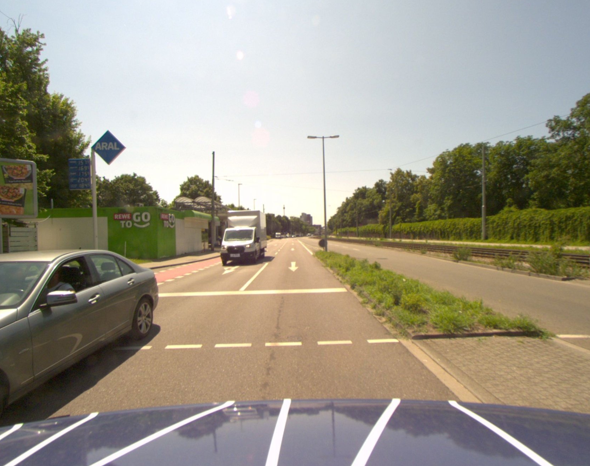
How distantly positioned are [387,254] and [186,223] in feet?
58.7

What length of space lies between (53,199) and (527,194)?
2221 inches

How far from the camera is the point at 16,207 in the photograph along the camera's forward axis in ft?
50.5

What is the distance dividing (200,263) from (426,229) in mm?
40400

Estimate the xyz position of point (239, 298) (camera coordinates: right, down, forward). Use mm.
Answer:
(-1479, 1767, 8617)

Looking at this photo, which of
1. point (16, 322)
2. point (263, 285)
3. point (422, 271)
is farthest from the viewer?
point (422, 271)

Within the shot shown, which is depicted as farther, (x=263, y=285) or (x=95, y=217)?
(x=95, y=217)

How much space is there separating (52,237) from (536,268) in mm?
27982

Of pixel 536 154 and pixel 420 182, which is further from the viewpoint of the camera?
pixel 420 182

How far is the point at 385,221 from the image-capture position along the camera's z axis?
73.2 m

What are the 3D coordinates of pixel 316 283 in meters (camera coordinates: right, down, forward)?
(0.72, 1.68, 10.80)

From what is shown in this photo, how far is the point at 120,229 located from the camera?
2273 centimetres

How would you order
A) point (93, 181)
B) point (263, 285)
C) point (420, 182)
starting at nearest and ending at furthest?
point (263, 285), point (93, 181), point (420, 182)

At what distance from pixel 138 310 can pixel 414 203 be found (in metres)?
68.5

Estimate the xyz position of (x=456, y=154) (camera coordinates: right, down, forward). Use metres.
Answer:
(24.34, -11.81, 49.34)

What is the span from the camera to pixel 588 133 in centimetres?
3044

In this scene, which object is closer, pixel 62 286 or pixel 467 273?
pixel 62 286

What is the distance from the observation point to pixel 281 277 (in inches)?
490

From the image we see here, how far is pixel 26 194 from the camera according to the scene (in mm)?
15656

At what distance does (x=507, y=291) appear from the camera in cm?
864

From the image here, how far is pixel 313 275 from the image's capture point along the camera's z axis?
41.1 feet

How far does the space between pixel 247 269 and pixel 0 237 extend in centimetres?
1175

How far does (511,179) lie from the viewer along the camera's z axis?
42.7 m
